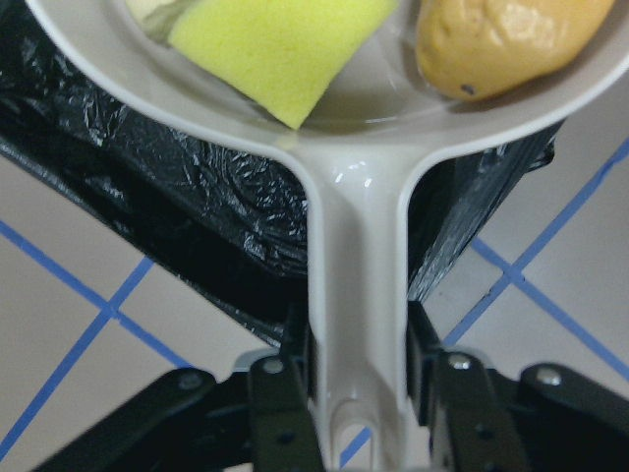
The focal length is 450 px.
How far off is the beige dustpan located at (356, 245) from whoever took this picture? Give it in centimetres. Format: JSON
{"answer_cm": 14.1}
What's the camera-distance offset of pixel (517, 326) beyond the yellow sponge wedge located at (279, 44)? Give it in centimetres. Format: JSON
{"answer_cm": 22.0}
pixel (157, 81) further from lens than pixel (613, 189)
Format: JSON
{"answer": false}
